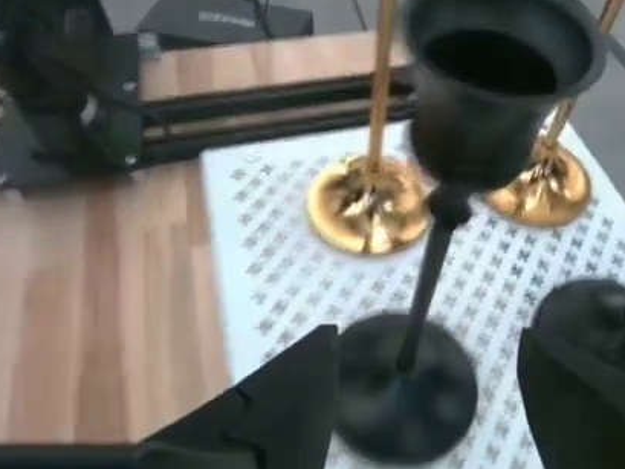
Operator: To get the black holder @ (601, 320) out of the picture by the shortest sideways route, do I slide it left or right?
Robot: right
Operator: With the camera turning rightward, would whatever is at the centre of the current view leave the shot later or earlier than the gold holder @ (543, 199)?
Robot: earlier
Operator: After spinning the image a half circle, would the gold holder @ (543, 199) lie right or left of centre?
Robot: left
